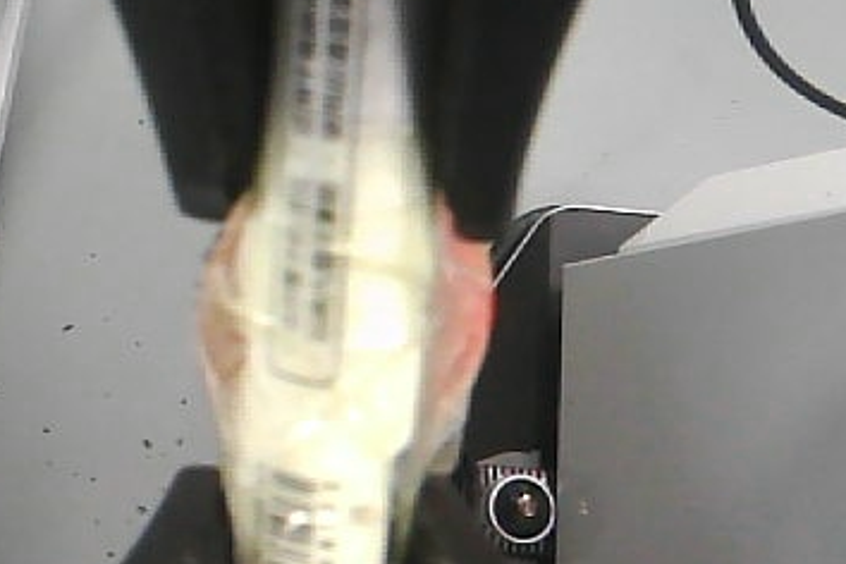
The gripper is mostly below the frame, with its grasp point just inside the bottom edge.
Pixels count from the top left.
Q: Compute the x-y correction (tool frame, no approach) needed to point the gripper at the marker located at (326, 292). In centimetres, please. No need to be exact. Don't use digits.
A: zero centimetres to the right, three centimetres up
